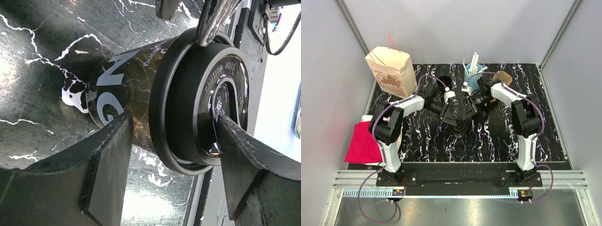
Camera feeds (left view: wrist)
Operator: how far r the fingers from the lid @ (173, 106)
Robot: 2 cm
